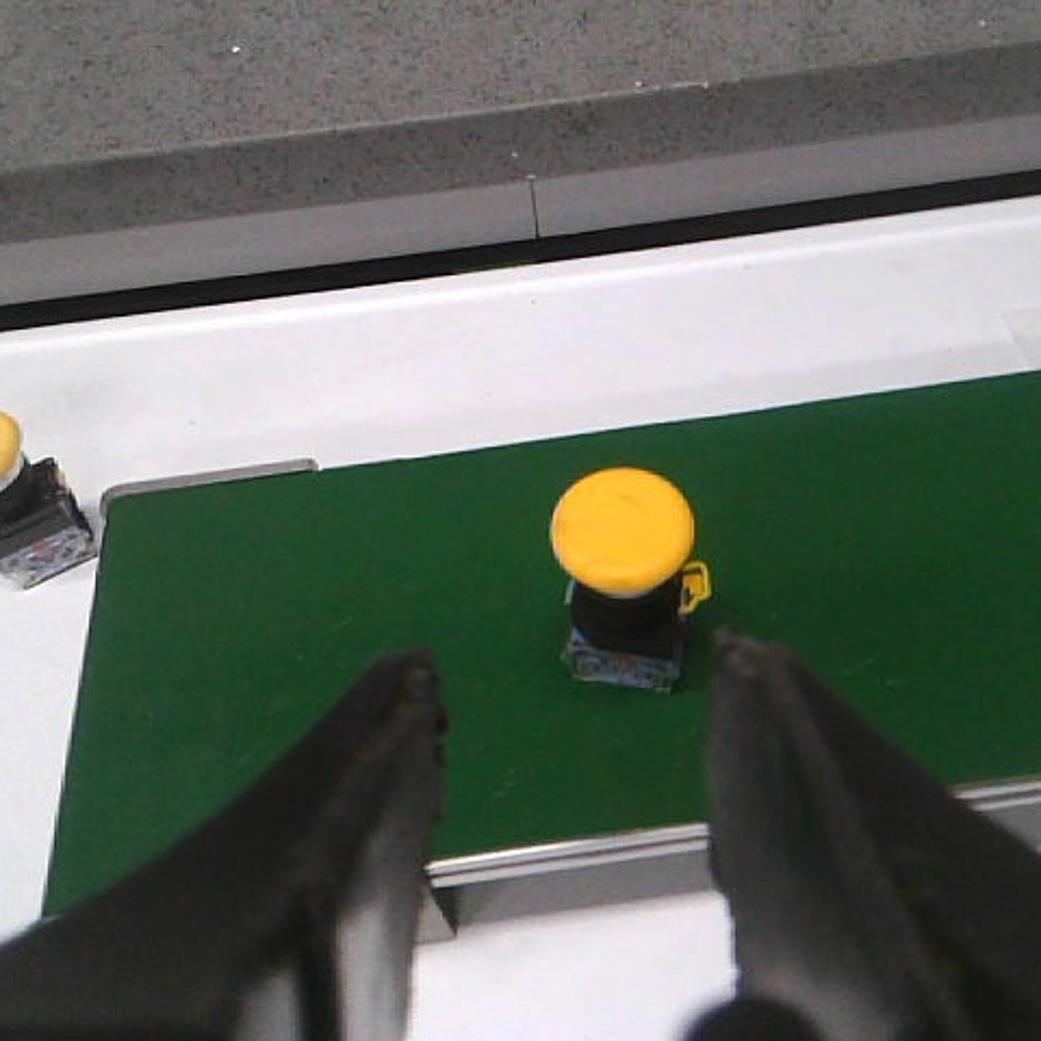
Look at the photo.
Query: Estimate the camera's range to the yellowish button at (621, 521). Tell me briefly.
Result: In camera coordinates, the yellowish button at (621, 521) has a depth of 29.3cm.
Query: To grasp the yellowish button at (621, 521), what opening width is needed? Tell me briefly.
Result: The estimated width of the yellowish button at (621, 521) is 3.9cm.
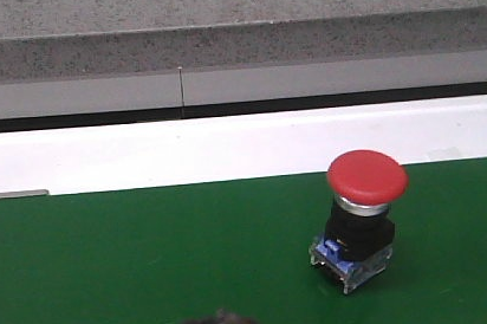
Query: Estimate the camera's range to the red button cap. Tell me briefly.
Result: In camera coordinates, the red button cap has a depth of 30.1cm.
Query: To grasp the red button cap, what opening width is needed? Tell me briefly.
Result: The estimated width of the red button cap is 4.0cm.
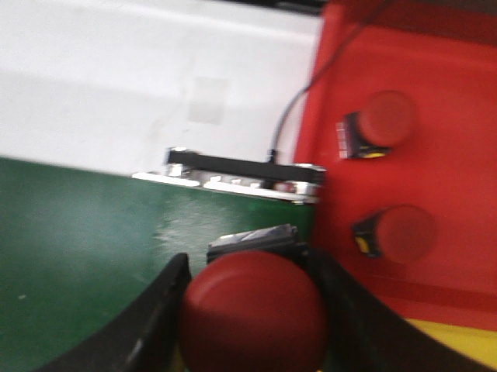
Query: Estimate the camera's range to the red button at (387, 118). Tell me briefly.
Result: In camera coordinates, the red button at (387, 118) has a depth of 25.6cm.
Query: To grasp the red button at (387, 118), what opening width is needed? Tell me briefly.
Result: The estimated width of the red button at (387, 118) is 3.6cm.
